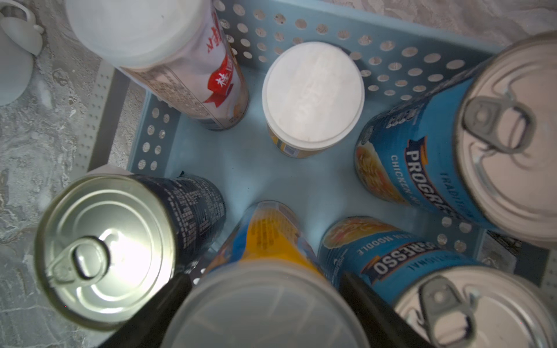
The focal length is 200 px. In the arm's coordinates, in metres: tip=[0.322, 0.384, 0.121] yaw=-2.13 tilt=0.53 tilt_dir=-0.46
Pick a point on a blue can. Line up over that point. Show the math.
Blue can: at (366, 248)
Spot straight below the gripper: (277, 231)
Error right in the picture ≈ 0.061 m
Error up in the picture ≈ 0.005 m (as if seen from straight overhead; perspective puts the point's pixel below the landing spot)
Picture right, in the arm's axes = (cos(yaw), sin(yaw)) = (cos(-2.13), sin(-2.13)) = (-0.531, -0.848)
Picture up, in the arm's axes = (-sin(yaw), cos(yaw)) = (0.848, -0.531)
Move = error right * picture right + error up * picture up = 0.061 * (-0.531, -0.848) + 0.005 * (0.848, -0.531) = (-0.028, -0.054) m
Goal = tip + move = (0.322, 0.384) + (-0.028, -0.054) = (0.294, 0.330) m
Length of the move = sqrt((-0.028)^2 + (-0.054)^2) = 0.061 m
Lined up to begin with (within 0.02 m)? 0.061 >= 0.02, so no
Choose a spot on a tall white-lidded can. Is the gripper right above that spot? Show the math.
Tall white-lidded can: at (163, 39)
Spot straight below the gripper: (277, 231)
Error right in the picture ≈ -0.046 m
Error up in the picture ≈ 0.104 m
Picture right, in the arm's axes = (cos(yaw), sin(yaw)) = (cos(-2.13), sin(-2.13)) = (-0.531, -0.848)
Picture up, in the arm's axes = (-sin(yaw), cos(yaw)) = (0.848, -0.531)
Move = error right * picture right + error up * picture up = -0.046 * (-0.531, -0.848) + 0.104 * (0.848, -0.531) = (0.113, -0.016) m
Goal = tip + move = (0.322, 0.384) + (0.113, -0.016) = (0.435, 0.368) m
Length of the move = sqrt(0.113^2 + (-0.016)^2) = 0.114 m
Lined up (within 0.02 m)? 0.114 >= 0.02, so no
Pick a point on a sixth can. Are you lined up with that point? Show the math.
Sixth can: at (467, 305)
Spot straight below the gripper: (277, 231)
Error right in the picture ≈ 0.088 m
Error up in the picture ≈ -0.005 m
Picture right, in the arm's axes = (cos(yaw), sin(yaw)) = (cos(-2.13), sin(-2.13)) = (-0.531, -0.848)
Picture up, in the arm's axes = (-sin(yaw), cos(yaw)) = (0.848, -0.531)
Move = error right * picture right + error up * picture up = 0.088 * (-0.531, -0.848) + (-0.005) * (0.848, -0.531) = (-0.051, -0.072) m
Goal = tip + move = (0.322, 0.384) + (-0.051, -0.072) = (0.271, 0.312) m
Length of the move = sqrt((-0.051)^2 + (-0.072)^2) = 0.088 m
Lined up (within 0.02 m)? 0.088 >= 0.02, so no
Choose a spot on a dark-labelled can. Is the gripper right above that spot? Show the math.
Dark-labelled can: at (124, 230)
Spot straight below the gripper: (277, 231)
Error right in the picture ≈ -0.075 m
Error up in the picture ≈ 0.023 m
Picture right, in the arm's axes = (cos(yaw), sin(yaw)) = (cos(-2.13), sin(-2.13)) = (-0.531, -0.848)
Picture up, in the arm's axes = (-sin(yaw), cos(yaw)) = (0.848, -0.531)
Move = error right * picture right + error up * picture up = -0.075 * (-0.531, -0.848) + 0.023 * (0.848, -0.531) = (0.059, 0.051) m
Goal = tip + move = (0.322, 0.384) + (0.059, 0.051) = (0.381, 0.435) m
Length of the move = sqrt(0.059^2 + 0.051^2) = 0.078 m
Lined up (within 0.02 m)? 0.078 >= 0.02, so no
